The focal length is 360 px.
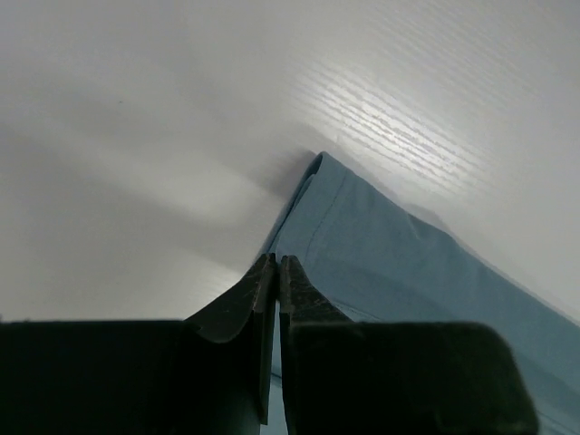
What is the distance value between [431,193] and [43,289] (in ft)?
0.787

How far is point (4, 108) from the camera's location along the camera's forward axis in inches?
6.89

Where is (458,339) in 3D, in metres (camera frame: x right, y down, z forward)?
(0.015, 0.011, 0.033)

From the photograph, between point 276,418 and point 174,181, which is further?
point 276,418

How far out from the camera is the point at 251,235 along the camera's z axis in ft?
0.700

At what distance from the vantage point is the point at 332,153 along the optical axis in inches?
8.19

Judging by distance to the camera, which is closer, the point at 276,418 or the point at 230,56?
the point at 230,56

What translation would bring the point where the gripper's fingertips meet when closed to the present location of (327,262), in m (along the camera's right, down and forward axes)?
(0.025, 0.006, 0.048)

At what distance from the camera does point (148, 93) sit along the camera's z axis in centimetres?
18.5

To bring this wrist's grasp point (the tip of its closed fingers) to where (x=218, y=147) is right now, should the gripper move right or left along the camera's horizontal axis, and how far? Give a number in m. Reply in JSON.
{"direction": "left", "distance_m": 0.035}

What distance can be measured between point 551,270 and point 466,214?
87 millimetres

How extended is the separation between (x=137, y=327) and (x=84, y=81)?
18.8cm

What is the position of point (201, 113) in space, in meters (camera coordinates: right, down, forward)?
(-0.049, -0.059, 0.192)

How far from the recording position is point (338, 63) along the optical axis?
19.6 cm

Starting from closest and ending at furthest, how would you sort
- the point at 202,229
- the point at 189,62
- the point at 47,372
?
the point at 47,372, the point at 189,62, the point at 202,229

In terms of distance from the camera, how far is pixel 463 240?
23.7cm

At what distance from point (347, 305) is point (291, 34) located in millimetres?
154

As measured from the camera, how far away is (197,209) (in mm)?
205

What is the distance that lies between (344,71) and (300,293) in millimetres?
146

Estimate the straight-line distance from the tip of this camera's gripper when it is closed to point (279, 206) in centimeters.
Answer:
6.7

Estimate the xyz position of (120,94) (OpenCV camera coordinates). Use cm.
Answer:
(-8.9, -6.6, 18.2)

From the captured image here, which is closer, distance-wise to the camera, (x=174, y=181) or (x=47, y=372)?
(x=47, y=372)

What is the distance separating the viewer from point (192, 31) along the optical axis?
0.591ft

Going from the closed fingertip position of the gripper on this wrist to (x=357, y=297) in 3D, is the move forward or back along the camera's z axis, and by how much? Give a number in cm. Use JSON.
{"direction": "forward", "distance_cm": 5.7}

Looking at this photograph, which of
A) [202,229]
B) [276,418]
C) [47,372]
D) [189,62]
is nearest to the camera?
[47,372]

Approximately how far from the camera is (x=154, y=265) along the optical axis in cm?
20.9

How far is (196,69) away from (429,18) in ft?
0.435
